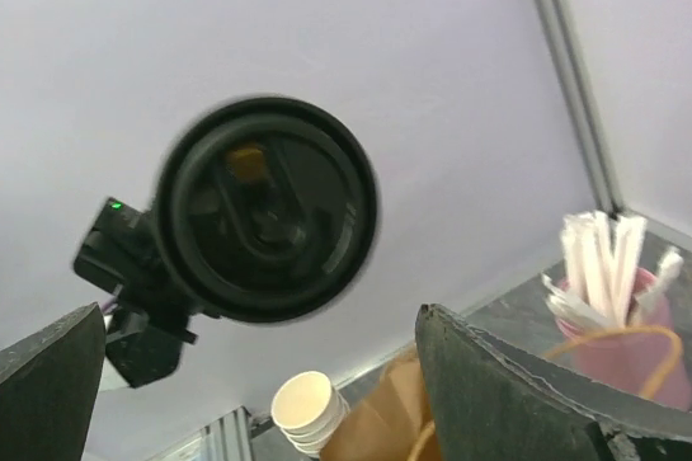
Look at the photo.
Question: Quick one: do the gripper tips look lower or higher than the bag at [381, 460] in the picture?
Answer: higher

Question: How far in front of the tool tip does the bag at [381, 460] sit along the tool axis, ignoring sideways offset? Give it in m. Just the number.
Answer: 0.065

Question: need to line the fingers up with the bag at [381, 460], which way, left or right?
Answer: right

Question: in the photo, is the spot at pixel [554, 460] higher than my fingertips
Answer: no

